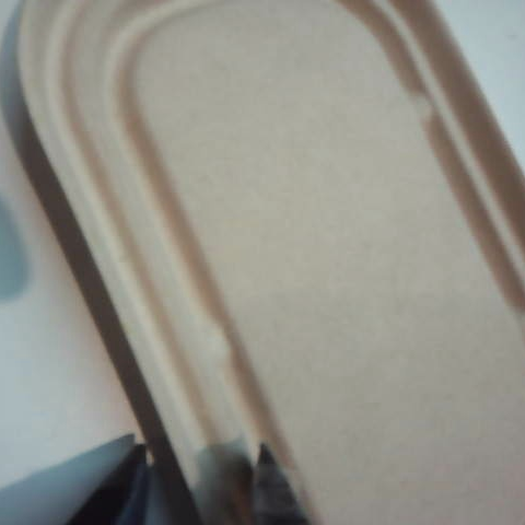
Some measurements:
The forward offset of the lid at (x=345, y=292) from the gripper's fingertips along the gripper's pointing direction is 1.6 in.
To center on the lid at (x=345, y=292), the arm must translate right.
